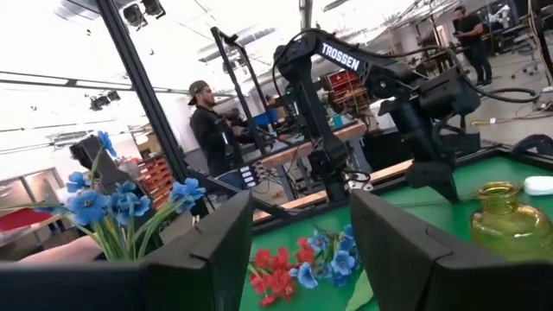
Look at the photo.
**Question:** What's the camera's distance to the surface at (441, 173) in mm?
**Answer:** 448 mm

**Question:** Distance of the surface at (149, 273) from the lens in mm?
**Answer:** 35 mm

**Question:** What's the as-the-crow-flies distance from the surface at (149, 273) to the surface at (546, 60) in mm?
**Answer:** 4331 mm

